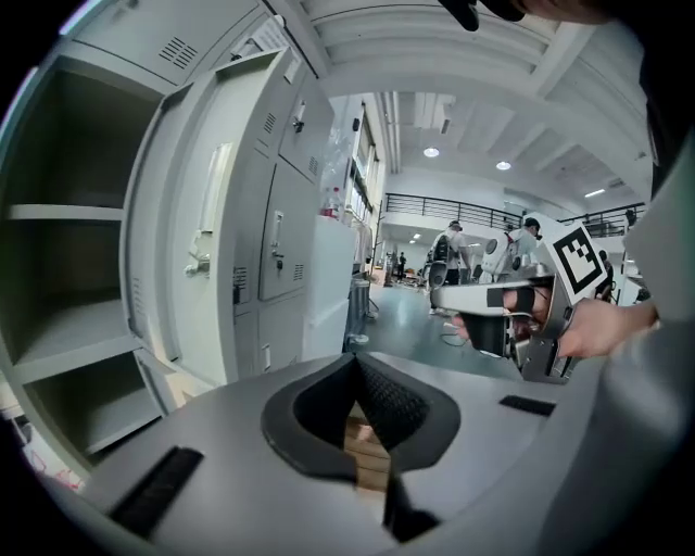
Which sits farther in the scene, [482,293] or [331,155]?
[331,155]

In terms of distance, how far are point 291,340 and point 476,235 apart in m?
6.180

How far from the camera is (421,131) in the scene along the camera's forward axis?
3801mm

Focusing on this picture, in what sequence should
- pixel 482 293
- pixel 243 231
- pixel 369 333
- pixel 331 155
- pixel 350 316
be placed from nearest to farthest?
pixel 482 293 < pixel 243 231 < pixel 331 155 < pixel 350 316 < pixel 369 333

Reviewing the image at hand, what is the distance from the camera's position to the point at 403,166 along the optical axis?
509.5 centimetres

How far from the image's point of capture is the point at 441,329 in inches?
80.25

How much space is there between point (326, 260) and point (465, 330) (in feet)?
2.257

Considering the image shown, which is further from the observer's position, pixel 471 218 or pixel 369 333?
pixel 471 218

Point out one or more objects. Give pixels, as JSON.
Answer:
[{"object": "open door", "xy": [212, 216]}]

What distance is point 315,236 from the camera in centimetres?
73.3

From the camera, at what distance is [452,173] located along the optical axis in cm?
456.2

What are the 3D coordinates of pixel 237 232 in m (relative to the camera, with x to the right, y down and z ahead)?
(-0.281, -0.105, 0.357)

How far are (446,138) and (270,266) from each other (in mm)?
6190

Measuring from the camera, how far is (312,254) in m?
0.742

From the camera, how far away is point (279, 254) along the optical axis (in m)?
0.483

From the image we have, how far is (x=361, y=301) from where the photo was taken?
72.71 inches

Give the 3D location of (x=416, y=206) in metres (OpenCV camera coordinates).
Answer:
(2.280, -2.332, 5.135)

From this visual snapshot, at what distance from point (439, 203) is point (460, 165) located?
65.68 inches
